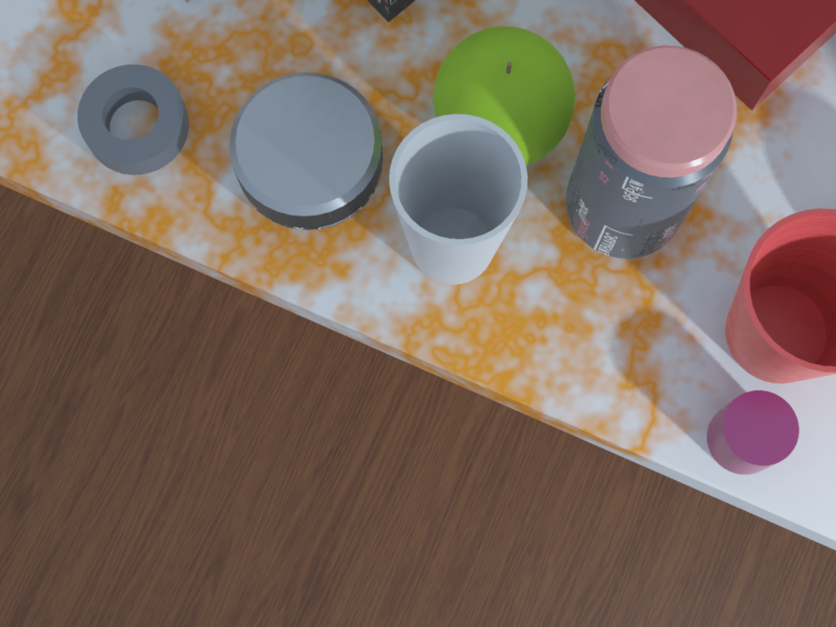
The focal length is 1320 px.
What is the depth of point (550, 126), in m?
0.714
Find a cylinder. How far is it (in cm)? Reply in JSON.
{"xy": [753, 433], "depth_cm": 69.1}
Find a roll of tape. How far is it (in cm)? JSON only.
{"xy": [120, 93], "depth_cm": 76.3}
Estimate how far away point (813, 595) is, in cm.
135.2
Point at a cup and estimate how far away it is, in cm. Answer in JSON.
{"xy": [456, 193], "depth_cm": 73.9}
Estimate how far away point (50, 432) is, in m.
1.391
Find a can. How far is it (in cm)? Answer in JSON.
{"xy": [307, 150], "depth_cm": 73.3}
